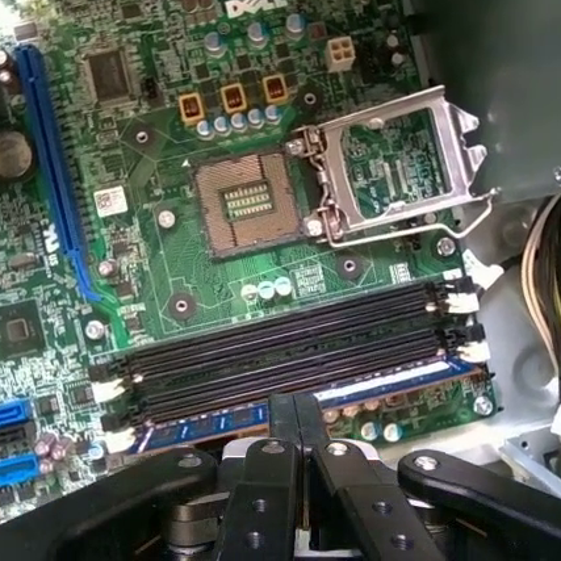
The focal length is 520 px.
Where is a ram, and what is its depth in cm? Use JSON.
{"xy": [394, 392], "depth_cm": 18.6}
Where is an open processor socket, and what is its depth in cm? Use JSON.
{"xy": [250, 200], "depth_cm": 22.7}
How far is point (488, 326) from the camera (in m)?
0.240
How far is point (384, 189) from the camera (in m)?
0.229
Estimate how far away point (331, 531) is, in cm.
9.7
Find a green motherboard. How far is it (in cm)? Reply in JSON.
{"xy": [153, 273], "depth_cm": 22.7}
